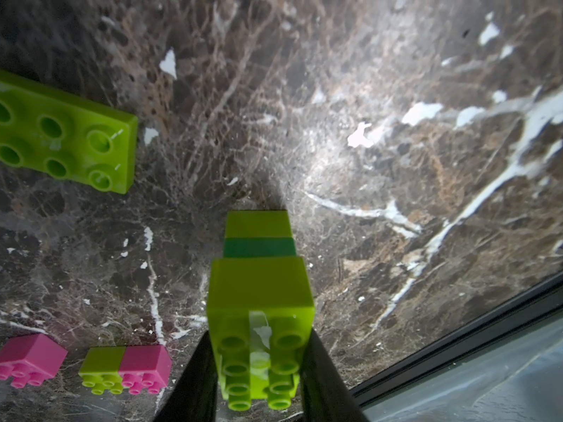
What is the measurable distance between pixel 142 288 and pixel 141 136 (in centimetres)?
10.2

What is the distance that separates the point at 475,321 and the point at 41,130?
0.293m

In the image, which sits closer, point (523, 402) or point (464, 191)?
point (464, 191)

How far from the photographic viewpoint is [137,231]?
12.2cm

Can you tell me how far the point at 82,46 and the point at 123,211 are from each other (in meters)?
0.069

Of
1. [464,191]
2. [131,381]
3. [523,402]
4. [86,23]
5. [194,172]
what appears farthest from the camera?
[523,402]

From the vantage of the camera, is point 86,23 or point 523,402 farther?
point 523,402

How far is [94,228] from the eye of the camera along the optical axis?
0.386 feet

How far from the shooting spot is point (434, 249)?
15.5cm

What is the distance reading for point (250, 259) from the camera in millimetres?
81

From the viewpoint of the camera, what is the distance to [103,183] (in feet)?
0.297

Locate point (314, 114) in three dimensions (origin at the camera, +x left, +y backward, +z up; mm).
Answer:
(-13, -98, 37)

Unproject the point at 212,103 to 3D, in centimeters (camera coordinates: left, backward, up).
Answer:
(2.7, -9.0, 4.0)

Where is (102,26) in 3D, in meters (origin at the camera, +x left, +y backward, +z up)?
(0.060, -0.071, 0.058)

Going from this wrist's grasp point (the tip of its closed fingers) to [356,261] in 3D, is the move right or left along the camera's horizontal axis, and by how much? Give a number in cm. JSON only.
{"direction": "right", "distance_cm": 5.7}

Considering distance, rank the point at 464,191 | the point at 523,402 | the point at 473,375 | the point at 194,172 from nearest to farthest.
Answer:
the point at 194,172, the point at 464,191, the point at 473,375, the point at 523,402

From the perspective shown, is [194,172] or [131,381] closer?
[194,172]

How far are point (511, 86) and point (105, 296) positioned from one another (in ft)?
0.777

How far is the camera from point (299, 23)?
80 millimetres

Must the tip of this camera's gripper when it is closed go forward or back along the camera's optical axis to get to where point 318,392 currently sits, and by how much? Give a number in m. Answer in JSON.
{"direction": "back", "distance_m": 0.025}

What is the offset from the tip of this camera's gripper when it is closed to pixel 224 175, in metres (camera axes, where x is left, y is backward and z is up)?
(0.016, -0.013, 0.064)

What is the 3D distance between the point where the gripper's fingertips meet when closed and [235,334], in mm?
27

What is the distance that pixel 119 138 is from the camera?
0.274ft

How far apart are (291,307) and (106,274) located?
133 millimetres

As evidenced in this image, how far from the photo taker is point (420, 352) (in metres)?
0.237

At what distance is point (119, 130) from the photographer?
3.23 inches

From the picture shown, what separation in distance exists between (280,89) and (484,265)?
0.169 meters
